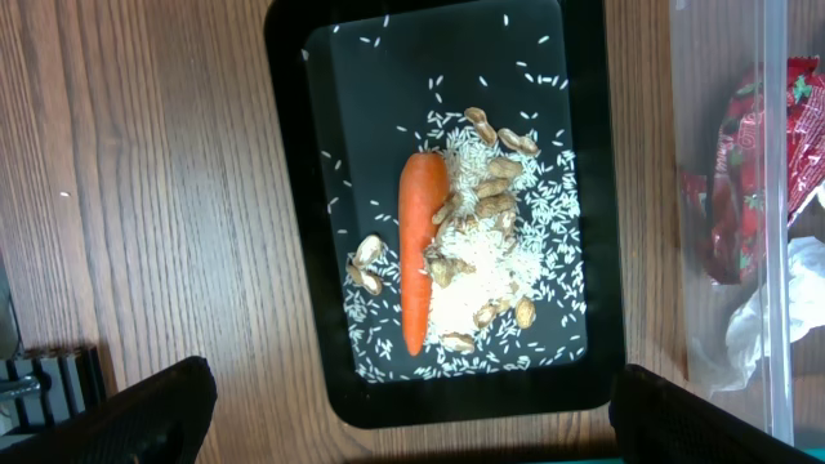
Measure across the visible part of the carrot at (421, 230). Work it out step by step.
Actual span ~ 13.5 cm
Endpoints: (414, 355), (426, 154)
Span in pixels = sqrt((426 - 414)**2 + (355 - 154)**2) = 201 px
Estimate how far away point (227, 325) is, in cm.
30.6
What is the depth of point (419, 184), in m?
0.254
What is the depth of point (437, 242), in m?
0.259
